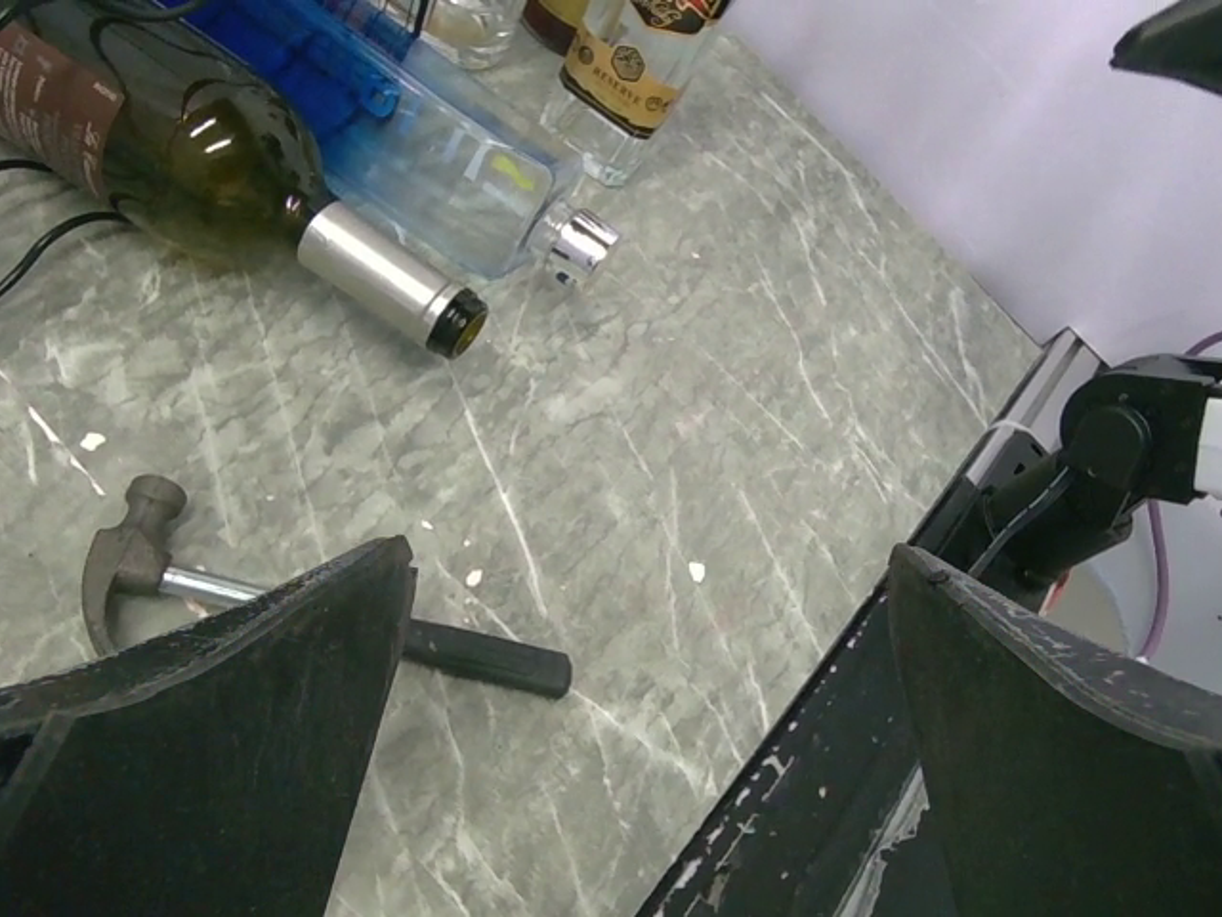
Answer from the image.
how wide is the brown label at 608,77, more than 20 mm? Yes.
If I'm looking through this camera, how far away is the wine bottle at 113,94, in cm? 27.5
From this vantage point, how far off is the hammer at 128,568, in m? 0.260
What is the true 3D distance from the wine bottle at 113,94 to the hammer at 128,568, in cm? 16.0
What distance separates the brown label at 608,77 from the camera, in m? 0.452
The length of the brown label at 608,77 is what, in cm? 6.3
